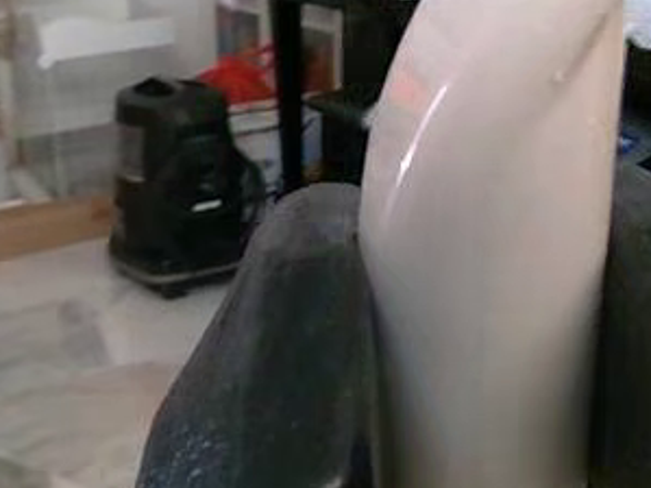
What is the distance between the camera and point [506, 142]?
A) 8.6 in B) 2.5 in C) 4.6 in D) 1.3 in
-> B
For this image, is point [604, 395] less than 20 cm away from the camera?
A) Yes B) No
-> A
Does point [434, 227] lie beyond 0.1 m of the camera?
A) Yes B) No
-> B
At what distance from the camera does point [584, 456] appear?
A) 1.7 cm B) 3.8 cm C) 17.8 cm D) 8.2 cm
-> D
